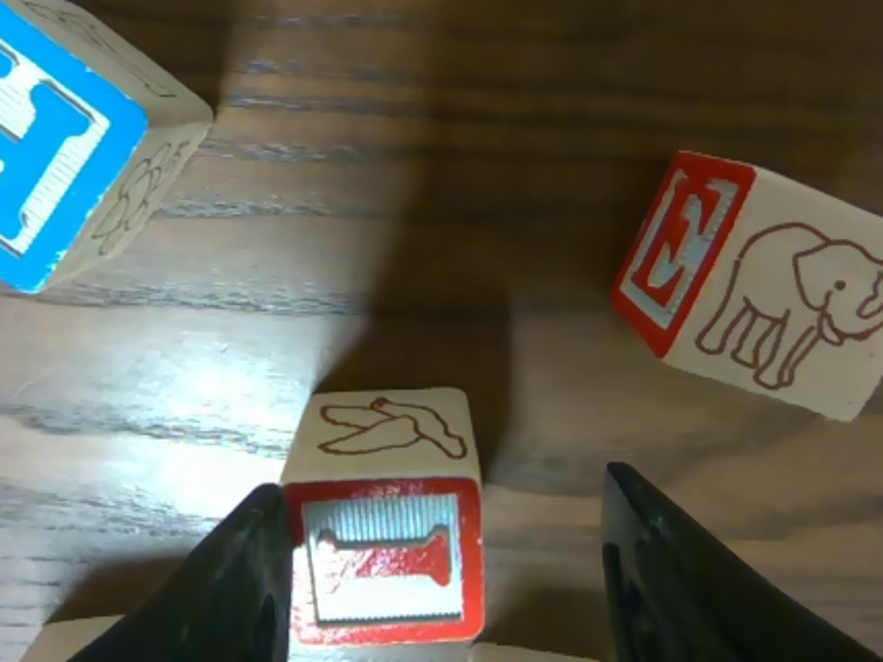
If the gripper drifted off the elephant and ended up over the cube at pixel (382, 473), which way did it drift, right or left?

Left

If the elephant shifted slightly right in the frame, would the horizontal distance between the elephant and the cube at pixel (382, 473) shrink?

No

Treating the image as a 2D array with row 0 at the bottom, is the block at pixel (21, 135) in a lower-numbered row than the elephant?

No

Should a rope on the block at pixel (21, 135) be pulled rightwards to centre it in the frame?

Yes

